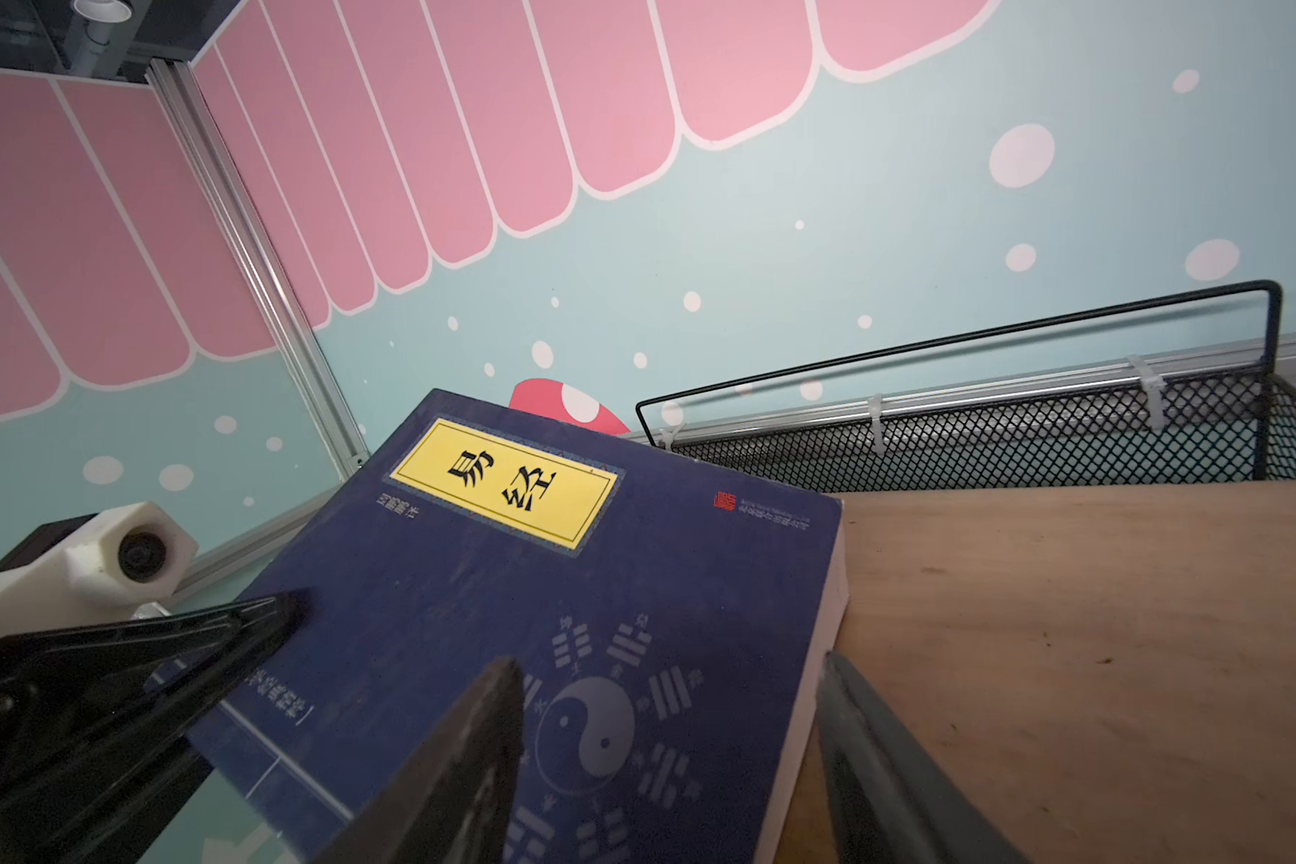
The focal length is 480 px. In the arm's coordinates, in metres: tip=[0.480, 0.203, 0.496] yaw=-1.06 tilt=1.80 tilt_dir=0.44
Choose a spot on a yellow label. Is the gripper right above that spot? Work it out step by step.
Yellow label: pixel (539, 493)
Going straight down, the gripper lands at: (714, 851)
Offset right in the picture ~ -0.042 m
Offset up in the picture ~ 0.085 m
Picture right, in the arm's axes = (cos(yaw), sin(yaw)) = (cos(-1.06), sin(-1.06)) = (0.489, -0.872)
Picture up, in the arm's axes = (-sin(yaw), cos(yaw)) = (0.872, 0.489)
Move = offset right * picture right + offset up * picture up = -0.042 * (0.489, -0.872) + 0.085 * (0.872, 0.489) = (0.054, 0.078) m
New position = tip + move = (0.480, 0.203) + (0.054, 0.078) = (0.534, 0.281) m
Length of the move = sqrt(0.054**2 + 0.078**2) = 0.095 m
Lined up (within 0.02 m)? 0.095 >= 0.02, so no
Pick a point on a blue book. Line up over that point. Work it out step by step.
Blue book: pixel (530, 538)
Going straight down, the gripper lands at: (714, 851)
Offset right in the picture ~ -0.045 m
Offset up in the picture ~ 0.071 m
Picture right, in the arm's axes = (cos(yaw), sin(yaw)) = (cos(-1.06), sin(-1.06)) = (0.489, -0.872)
Picture up, in the arm's axes = (-sin(yaw), cos(yaw)) = (0.872, 0.489)
Move = offset right * picture right + offset up * picture up = -0.045 * (0.489, -0.872) + 0.071 * (0.872, 0.489) = (0.040, 0.074) m
New position = tip + move = (0.480, 0.203) + (0.040, 0.074) = (0.520, 0.277) m
Length of the move = sqrt(0.040**2 + 0.074**2) = 0.084 m
Lined up before moving (within 0.02 m)? 0.084 >= 0.02, so no
